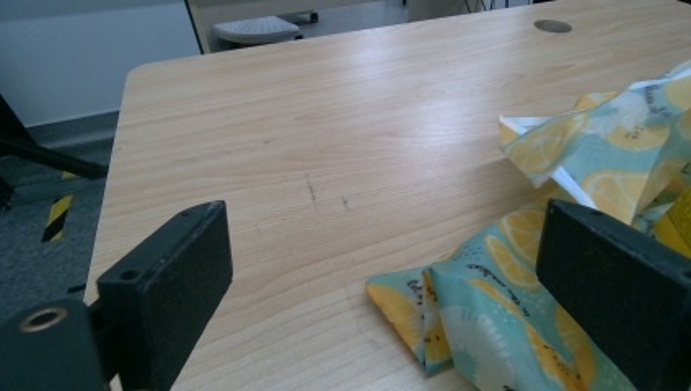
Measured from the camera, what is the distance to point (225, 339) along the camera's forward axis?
18.5 centimetres

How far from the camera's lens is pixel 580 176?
16.3cm

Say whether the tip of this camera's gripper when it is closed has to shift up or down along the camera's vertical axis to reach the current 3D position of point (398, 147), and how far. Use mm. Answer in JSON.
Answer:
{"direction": "up", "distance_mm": 46}

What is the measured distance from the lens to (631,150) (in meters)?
0.166

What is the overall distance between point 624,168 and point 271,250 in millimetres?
194

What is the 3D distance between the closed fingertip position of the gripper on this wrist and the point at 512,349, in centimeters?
7.9

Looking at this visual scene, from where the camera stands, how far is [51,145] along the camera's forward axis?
121.2 centimetres

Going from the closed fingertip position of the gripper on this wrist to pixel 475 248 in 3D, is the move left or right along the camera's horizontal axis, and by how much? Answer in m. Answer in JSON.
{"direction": "right", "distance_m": 0.054}

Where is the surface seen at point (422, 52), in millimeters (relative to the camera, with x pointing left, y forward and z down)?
(-96, 428, -173)

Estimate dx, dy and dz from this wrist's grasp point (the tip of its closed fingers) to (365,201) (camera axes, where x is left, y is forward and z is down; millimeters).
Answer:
(-5, 142, -2)

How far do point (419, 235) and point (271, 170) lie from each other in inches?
4.96

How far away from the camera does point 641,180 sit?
0.526 ft

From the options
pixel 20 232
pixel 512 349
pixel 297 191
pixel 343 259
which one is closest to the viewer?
pixel 512 349

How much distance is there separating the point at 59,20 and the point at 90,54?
110 millimetres

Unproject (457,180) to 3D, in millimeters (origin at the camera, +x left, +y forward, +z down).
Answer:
(-86, 269, -11)

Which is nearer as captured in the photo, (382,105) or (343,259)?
(343,259)

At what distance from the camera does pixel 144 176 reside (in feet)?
0.907

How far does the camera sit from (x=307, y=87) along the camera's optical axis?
0.372m

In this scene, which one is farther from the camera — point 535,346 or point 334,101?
point 334,101

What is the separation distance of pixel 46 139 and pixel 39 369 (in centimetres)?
153.7

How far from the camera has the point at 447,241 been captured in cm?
22.8

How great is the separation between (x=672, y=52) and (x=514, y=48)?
18.1cm

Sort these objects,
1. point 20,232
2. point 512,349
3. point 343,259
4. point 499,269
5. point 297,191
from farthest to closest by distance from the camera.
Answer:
point 20,232 → point 297,191 → point 343,259 → point 499,269 → point 512,349

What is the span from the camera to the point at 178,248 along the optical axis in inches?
2.76

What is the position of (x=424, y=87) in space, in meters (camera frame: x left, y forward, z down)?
(-0.084, 0.369, -0.113)

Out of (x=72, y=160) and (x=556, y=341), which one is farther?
(x=72, y=160)
